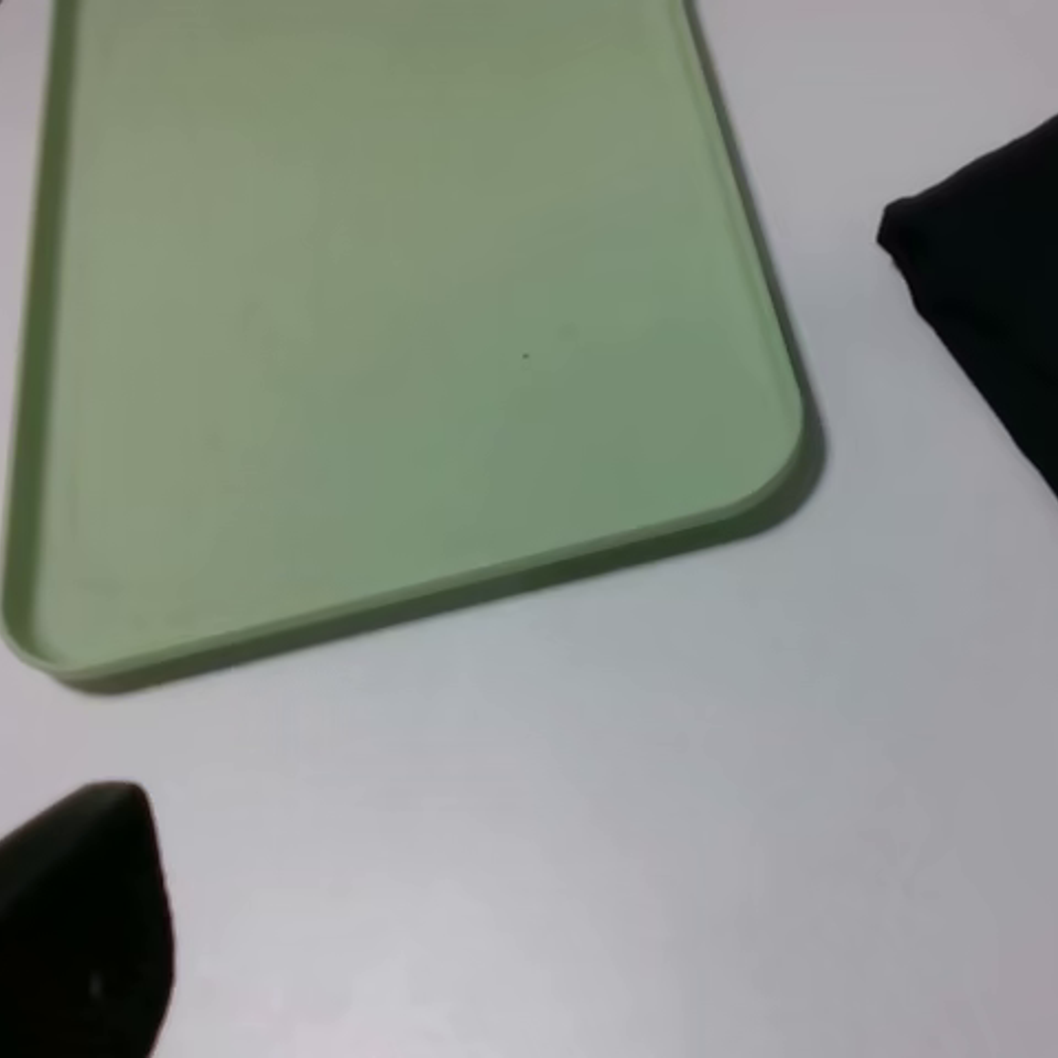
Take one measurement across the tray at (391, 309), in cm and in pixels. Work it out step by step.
True span ≈ 27.7 cm
Edges: (25, 346), (792, 346)
Span in pixels = 792 - 25 = 767 px
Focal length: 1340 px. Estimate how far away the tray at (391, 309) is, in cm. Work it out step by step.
Distance from the camera = focal length × true span / span in pixels = 1340 × 27.7 / 767 = 48.4 cm
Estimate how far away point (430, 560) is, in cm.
42.2
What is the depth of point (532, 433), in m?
0.440
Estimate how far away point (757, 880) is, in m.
0.358
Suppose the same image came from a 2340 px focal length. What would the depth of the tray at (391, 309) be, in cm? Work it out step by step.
Distance from the camera = focal length × true span / span in pixels = 2340 × 27.7 / 767 = 84.5 cm
